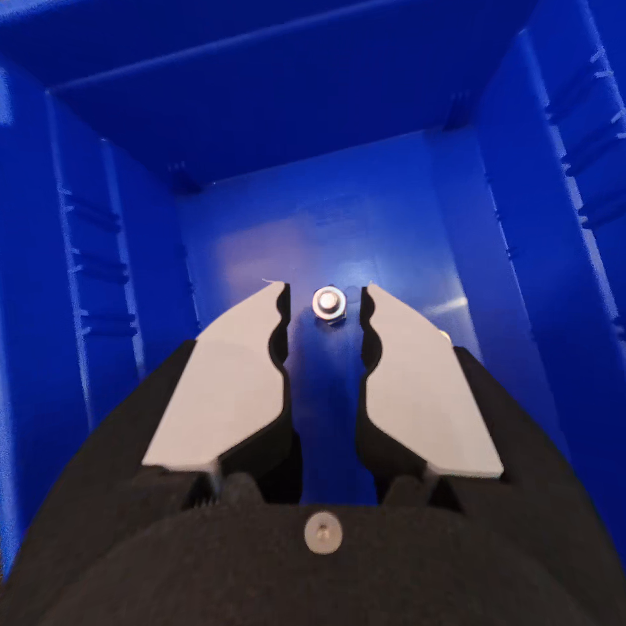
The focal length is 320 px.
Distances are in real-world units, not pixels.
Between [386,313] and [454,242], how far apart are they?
0.102m

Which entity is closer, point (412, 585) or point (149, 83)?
point (412, 585)

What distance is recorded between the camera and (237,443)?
66 mm

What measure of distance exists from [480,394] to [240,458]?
5.7 centimetres

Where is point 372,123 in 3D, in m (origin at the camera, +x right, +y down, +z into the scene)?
(0.034, -0.105, 0.177)

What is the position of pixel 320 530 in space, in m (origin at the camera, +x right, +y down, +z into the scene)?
(0.001, 0.035, 0.052)

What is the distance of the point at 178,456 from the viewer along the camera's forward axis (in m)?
0.065

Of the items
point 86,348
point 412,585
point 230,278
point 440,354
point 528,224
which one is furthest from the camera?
point 230,278

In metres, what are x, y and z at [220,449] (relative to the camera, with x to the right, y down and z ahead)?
(-0.018, 0.027, 0.065)

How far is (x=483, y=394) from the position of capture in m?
0.076

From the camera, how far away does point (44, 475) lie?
0.097 m

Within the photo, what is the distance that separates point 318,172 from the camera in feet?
0.634

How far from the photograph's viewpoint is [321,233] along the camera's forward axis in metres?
0.189

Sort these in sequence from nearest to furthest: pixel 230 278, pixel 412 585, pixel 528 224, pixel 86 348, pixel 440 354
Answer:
pixel 412 585, pixel 440 354, pixel 86 348, pixel 528 224, pixel 230 278

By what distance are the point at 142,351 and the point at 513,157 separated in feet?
0.653

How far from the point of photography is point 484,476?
0.198 feet

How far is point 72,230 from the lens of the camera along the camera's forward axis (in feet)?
0.408

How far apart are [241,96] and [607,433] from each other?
222 millimetres

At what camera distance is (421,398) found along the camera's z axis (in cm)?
7.6

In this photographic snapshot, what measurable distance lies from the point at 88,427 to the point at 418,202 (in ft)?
0.612

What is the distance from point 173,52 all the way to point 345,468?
202 millimetres

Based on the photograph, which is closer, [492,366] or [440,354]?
[440,354]
